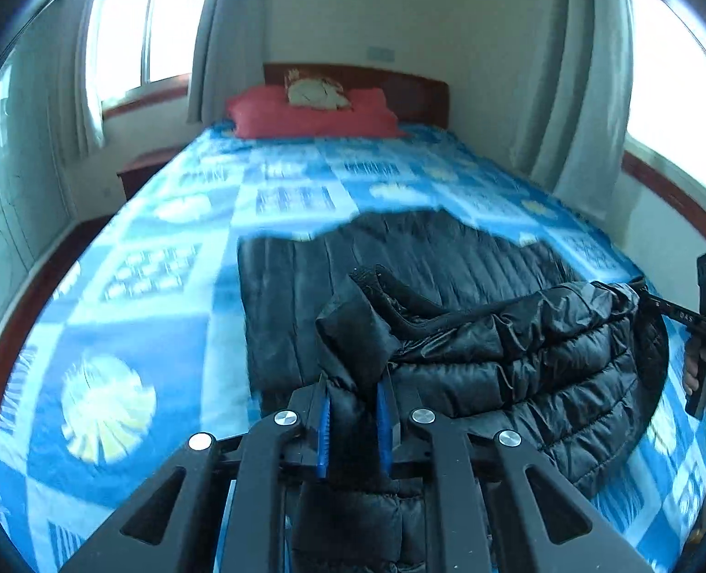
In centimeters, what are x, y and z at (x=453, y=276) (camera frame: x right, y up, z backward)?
(12.3, 1.3, -32.9)

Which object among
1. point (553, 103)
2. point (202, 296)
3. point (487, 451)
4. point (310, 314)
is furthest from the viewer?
point (553, 103)

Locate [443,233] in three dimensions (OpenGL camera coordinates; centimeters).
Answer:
(14.9, 8.8, -44.6)

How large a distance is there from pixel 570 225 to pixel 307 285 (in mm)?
855

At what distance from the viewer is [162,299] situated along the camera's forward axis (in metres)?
0.299

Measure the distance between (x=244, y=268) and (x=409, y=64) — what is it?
1.770 metres

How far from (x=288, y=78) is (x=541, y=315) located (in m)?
1.555

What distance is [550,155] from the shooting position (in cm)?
73.9

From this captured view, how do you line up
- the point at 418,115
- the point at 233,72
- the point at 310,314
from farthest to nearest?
the point at 418,115 > the point at 233,72 > the point at 310,314

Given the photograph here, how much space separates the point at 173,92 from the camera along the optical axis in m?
1.115

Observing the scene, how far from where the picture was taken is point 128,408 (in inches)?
7.24

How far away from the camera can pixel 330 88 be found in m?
1.132

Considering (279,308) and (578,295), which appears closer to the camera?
(578,295)

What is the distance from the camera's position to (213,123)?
1227 mm

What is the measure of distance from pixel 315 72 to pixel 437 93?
0.770 metres

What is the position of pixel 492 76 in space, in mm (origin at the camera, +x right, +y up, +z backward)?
(706, 1078, -1007)

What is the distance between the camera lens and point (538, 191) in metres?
0.872

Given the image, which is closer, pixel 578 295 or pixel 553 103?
pixel 578 295

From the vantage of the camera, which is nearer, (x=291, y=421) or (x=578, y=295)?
(x=291, y=421)

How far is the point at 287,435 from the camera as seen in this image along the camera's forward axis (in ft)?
0.221

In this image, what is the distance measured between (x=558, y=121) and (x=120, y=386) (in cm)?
123.8

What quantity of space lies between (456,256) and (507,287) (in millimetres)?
84

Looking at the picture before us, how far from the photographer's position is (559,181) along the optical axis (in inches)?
27.16
